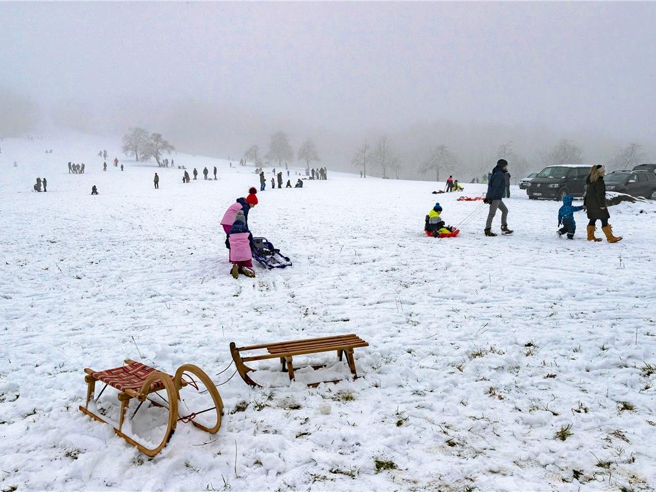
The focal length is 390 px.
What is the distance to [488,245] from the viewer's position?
39.7 ft

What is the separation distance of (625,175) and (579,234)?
1291 centimetres

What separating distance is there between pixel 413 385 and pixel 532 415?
1313mm

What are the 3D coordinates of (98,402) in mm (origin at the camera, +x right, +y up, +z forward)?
(-2759, -1881, 4637)

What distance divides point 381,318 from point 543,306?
2939 mm

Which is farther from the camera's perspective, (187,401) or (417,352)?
(417,352)

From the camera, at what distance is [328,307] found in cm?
762

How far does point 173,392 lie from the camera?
3793 mm

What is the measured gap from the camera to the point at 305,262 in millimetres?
10898

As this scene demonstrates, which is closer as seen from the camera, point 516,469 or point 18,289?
point 516,469

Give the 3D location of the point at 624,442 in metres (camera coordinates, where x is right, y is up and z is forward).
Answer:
(2.86, -1.90, 3.91)

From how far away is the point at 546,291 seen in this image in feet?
26.0

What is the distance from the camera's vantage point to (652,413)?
433 cm

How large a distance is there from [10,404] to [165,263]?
258 inches

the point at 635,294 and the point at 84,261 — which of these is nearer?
the point at 635,294

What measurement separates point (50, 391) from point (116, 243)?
9.51m

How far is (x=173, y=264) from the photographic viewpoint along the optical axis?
35.6 ft

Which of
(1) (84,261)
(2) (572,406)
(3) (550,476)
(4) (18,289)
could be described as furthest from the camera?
(1) (84,261)

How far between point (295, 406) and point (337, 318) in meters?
2.61

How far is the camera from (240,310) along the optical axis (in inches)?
296

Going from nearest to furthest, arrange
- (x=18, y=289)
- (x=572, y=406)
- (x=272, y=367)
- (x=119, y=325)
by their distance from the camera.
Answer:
1. (x=572, y=406)
2. (x=272, y=367)
3. (x=119, y=325)
4. (x=18, y=289)

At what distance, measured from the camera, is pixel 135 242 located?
535 inches

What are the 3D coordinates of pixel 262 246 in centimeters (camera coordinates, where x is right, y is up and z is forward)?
(-184, -1, 1096)
